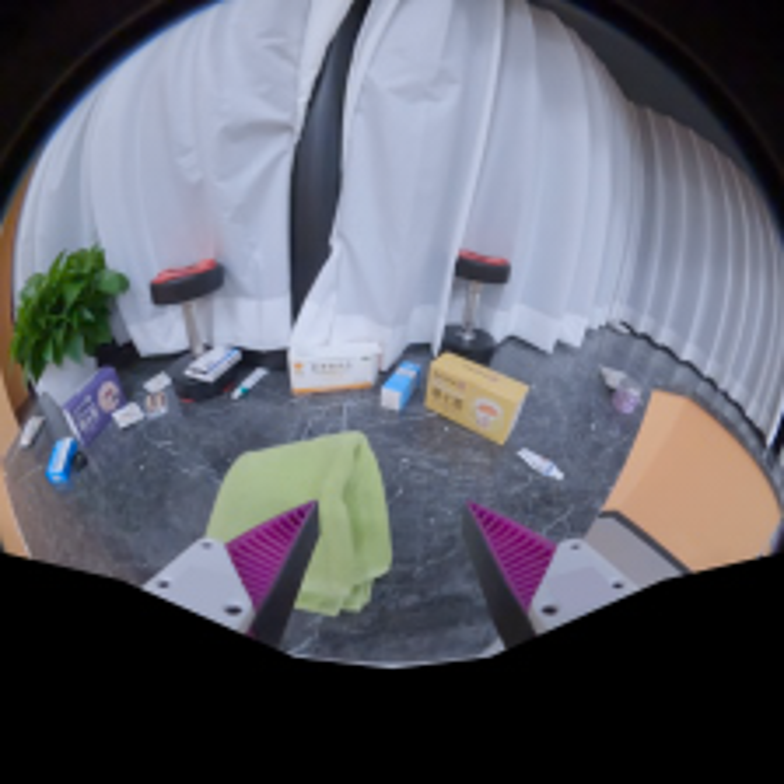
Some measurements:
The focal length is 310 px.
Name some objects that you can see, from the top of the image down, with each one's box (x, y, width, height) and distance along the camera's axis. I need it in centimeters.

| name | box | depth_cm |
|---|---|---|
| red black stool | [441, 252, 70, 112] | 76.2 |
| red black stool | [150, 259, 88, 143] | 41.9 |
| white orange box | [287, 343, 95, 53] | 59.2 |
| yellow cardboard box | [427, 354, 101, 90] | 49.6 |
| blue white box | [382, 360, 42, 50] | 58.9 |
| purple plastic jar | [612, 378, 28, 35] | 59.6 |
| green towel | [206, 430, 186, 186] | 31.9 |

